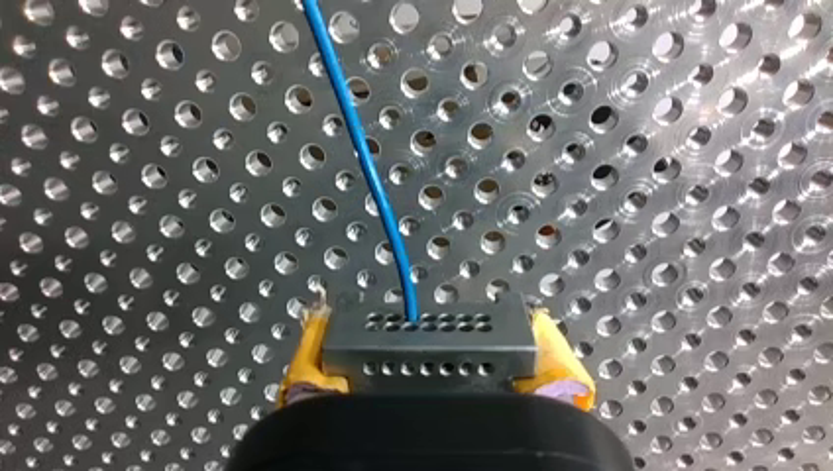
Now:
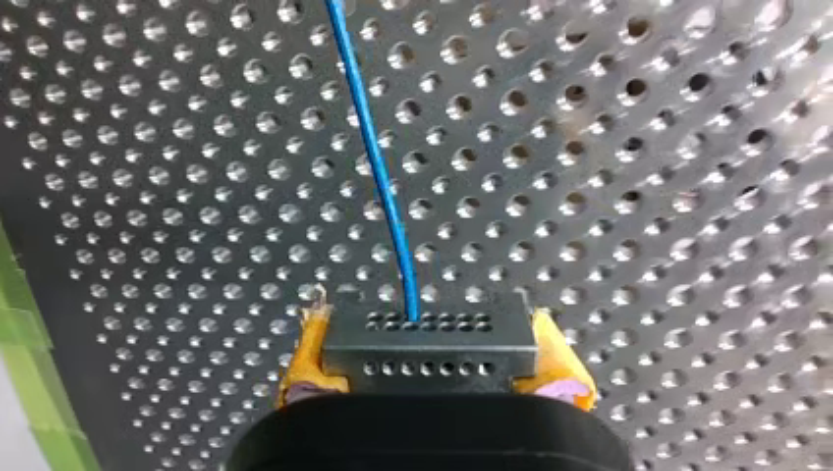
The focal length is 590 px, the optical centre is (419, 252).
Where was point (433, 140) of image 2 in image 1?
[290, 191]
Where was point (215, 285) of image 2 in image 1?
[65, 363]
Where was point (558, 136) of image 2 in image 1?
[417, 181]
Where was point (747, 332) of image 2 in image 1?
[620, 360]
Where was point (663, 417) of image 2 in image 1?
hidden
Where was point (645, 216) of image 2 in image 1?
[511, 255]
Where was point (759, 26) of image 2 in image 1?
[594, 66]
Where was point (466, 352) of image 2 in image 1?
moved
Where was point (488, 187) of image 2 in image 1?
[353, 236]
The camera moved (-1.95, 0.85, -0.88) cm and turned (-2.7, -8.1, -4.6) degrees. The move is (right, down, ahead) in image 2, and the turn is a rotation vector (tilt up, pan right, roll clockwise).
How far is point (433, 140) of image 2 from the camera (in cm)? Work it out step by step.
Match in image 1: (290, 191)
Lens distortion: small
With the camera's turn undone = (290, 191) rotated by (2.7, 8.1, 4.6) degrees = (381, 158)
Parallax in x = 381 − 433 = -52 px
Pixels from centre = 381 − 419 = -38 px
Depth = (focal length × move right − pixels from centre × move ahead) ÷ parallax = (590 × (-1.95) − (-38) × (-0.88)) ÷ (-52) = (-1150.5 − 33.44) ÷ (-52) = -1183.94 ÷ (-52) = 22.8 cm
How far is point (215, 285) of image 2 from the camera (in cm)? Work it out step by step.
Match in image 1: (65, 363)
Lens distortion: small
With the camera's turn undone = (65, 363) rotated by (2.7, 8.1, 4.6) degrees = (166, 304)
Parallax in x = 166 − 215 = -49 px
Pixels from centre = 166 − 419 = -253 px
Depth = (focal length × move right − pixels from centre × move ahead) ÷ parallax = (590 × (-1.95) − (-253) × (-0.88)) ÷ (-49) = (-1150.5 − 222.64) ÷ (-49) = -1373.14 ÷ (-49) = 28.0 cm
